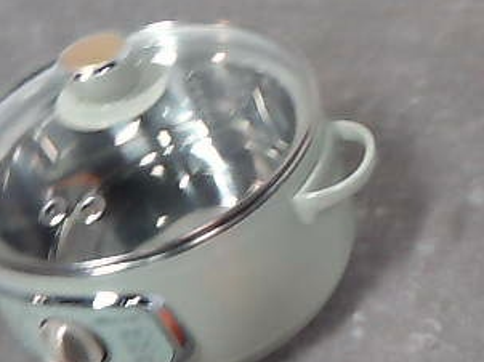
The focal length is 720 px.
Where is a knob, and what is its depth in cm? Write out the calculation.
Position in the image: (72, 348)
Opposite edges: (42, 347), (104, 347)
Size in the image = 104 - 42 = 62 px
Real size ≈ 3.8 cm
Distance = focal length * real size / size in the image = 720 * 3.8 / 62 = 44.1 cm
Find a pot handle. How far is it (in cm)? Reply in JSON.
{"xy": [311, 202], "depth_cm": 41.5}
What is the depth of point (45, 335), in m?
0.415
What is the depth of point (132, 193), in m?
0.567
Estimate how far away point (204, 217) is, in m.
0.571
